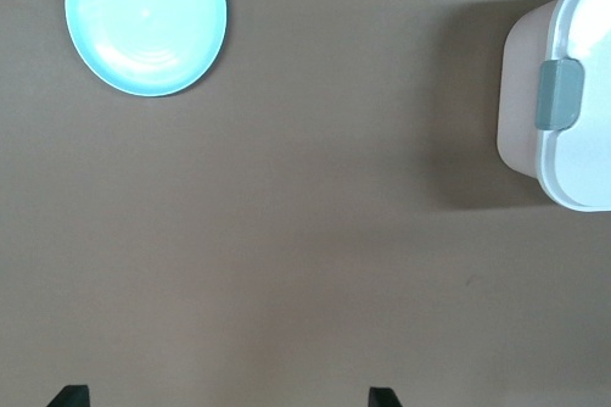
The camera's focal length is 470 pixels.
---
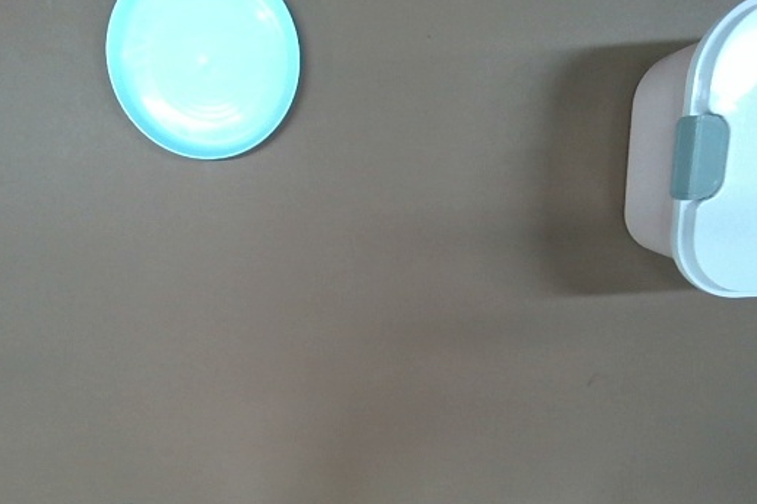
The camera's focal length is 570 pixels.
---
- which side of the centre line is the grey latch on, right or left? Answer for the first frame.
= right
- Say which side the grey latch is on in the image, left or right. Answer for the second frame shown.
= right
